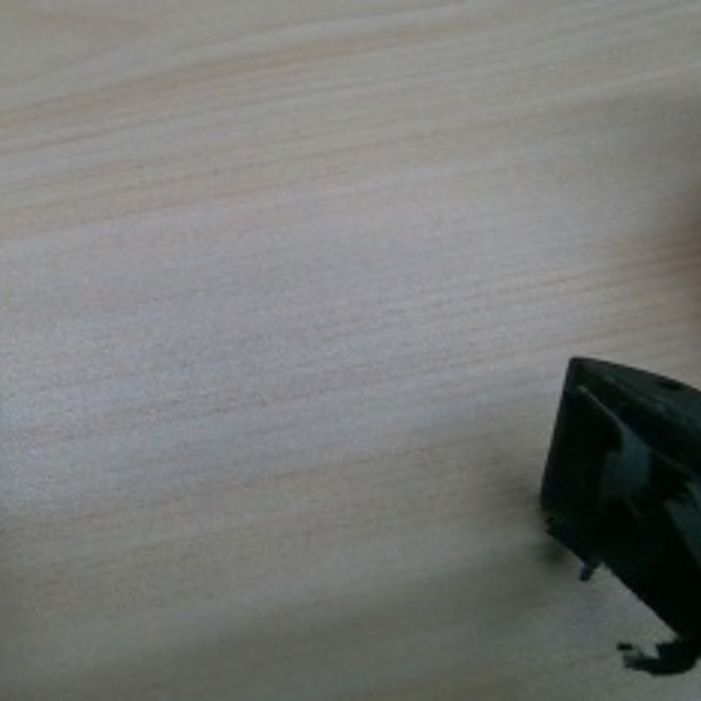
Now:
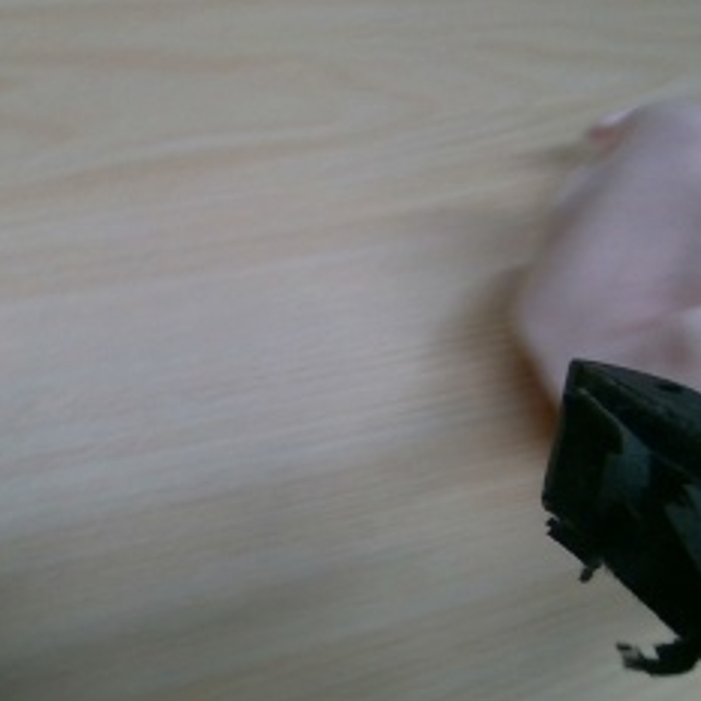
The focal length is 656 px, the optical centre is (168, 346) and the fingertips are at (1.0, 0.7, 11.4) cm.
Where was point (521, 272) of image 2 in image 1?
out of view
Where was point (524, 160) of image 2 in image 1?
out of view
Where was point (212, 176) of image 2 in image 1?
[318, 70]
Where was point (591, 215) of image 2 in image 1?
out of view
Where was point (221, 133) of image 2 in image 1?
[327, 20]
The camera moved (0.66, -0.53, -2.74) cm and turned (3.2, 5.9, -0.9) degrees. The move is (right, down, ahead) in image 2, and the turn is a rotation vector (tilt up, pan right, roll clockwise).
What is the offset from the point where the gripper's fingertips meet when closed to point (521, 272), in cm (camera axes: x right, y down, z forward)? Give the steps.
In image 1: out of view, so can't triangulate
Depth by eye ≈ 16.4 cm
Right of the camera = (x − centre x) × depth / focal length = (521 − 168) × 16.4 / 656 = 8.8 cm
Down from the camera = (y − centre y) × depth / focal length = (272 − 346) × 16.4 / 656 = -1.8 cm
Offset = (right, down, depth) − fingertips = (8.8, -1.8, 16.4) − (1.0, 0.7, 11.4) = (7.8, -2.5, 5.0) cm
Between the fingers? no
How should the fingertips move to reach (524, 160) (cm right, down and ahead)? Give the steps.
In image 1: out of view, so can't triangulate
Depth by eye ≈ 18.4 cm
Right of the camera = (x − centre x) × depth / focal length = (524 − 168) × 18.4 / 656 = 10.0 cm
Down from the camera = (y − centre y) × depth / focal length = (160 − 346) × 18.4 / 656 = -5.2 cm
Offset = (right, down, depth) − fingertips = (10.0, -5.2, 18.4) − (1.0, 0.7, 11.4) = (9.0, -5.9, 7.0) cm
Between the fingers? no
